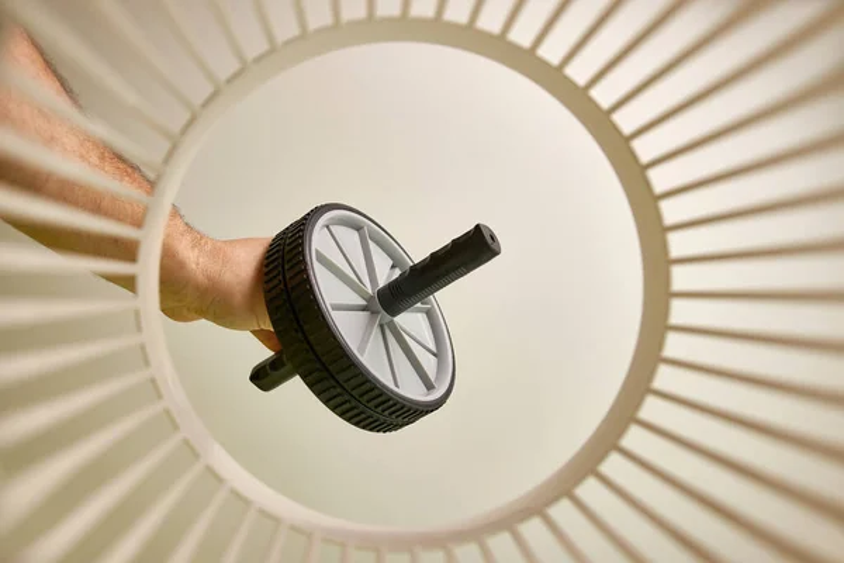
Operator: Tell me the width of the black rubber tire at pixel (325, 342) in the real world.
Robot: 5.7 in
Operator: How wide does the ab roller wheel at pixel (365, 317) measure?
Robot: 6.5 in
